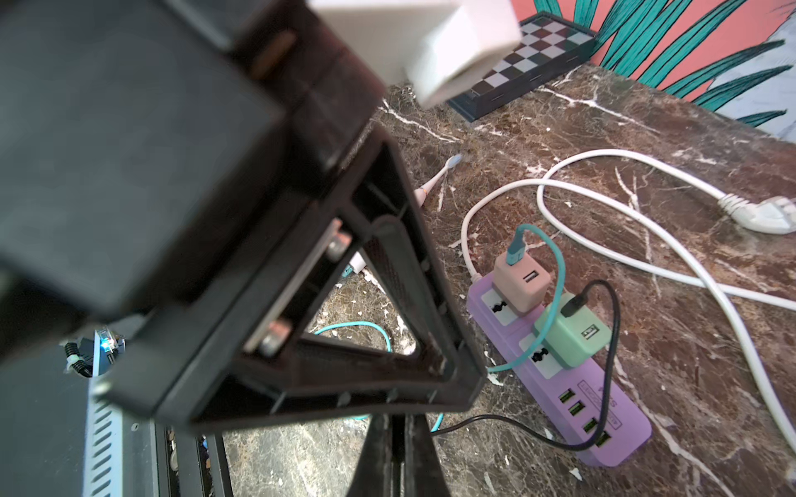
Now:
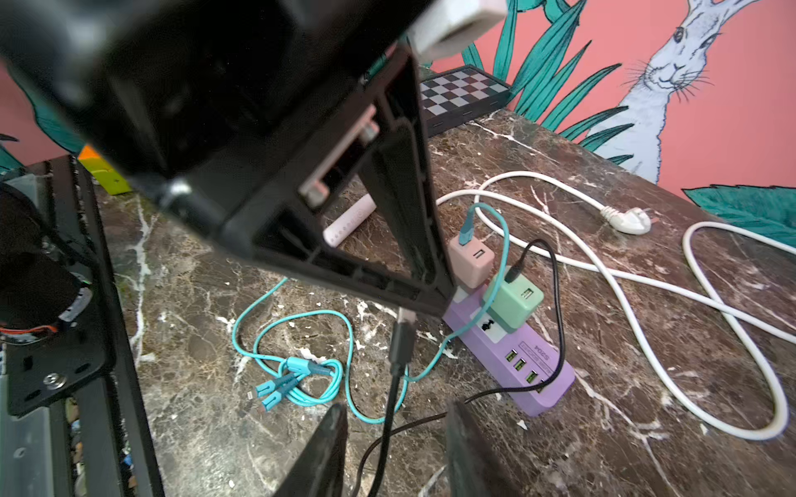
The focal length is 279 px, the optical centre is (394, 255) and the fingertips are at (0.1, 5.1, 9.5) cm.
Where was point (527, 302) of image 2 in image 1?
[589, 343]
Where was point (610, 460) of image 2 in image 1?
out of view
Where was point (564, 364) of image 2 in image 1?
[637, 413]
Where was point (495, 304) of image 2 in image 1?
[549, 337]
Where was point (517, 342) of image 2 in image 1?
[575, 380]
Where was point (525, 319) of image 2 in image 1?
[587, 357]
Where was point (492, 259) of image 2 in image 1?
[547, 283]
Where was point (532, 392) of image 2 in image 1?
[589, 448]
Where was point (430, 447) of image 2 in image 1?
[466, 481]
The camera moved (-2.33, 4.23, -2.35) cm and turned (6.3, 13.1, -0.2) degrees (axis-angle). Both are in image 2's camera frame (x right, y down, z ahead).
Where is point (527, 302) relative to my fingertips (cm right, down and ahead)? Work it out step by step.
Same point in image 1: (589, 343)
Lens distortion: small
Without the rotation = (589, 343) rotated by (-6.3, -13.1, 0.2) degrees = (511, 366)
Shift in y = 366 - 302 = 64 px
Pixels from centre = 366 - 255 = 111 px
Depth = (focal length * move down - pixels from centre * move ahead) / shift = (279 * 4.23 - 111 * (-2.35)) / 64 = (1180.17 - (-260.85)) / 64 = 1441.02 / 64 = 22.5 cm
Right of the camera ≈ 10.8 cm
Down from the camera ≈ 3.5 cm
From the fingertips = (right, down, depth) - fingertips = (10.8, 3.5, 22.5) - (0.1, 5.1, 9.5) = (10.7, -1.6, 13.0) cm
Would closing now pinch that exact spot? no
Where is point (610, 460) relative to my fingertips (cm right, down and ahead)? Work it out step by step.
Same point in image 1: out of view, so can't triangulate
Depth by eye ≈ 23.3 cm
Right of the camera ≈ 18.2 cm
Down from the camera ≈ 16.0 cm
From the fingertips = (right, down, depth) - fingertips = (18.2, 16.0, 23.3) - (0.1, 5.1, 9.5) = (18.1, 10.9, 13.8) cm
Would closing now pinch that exact spot? no
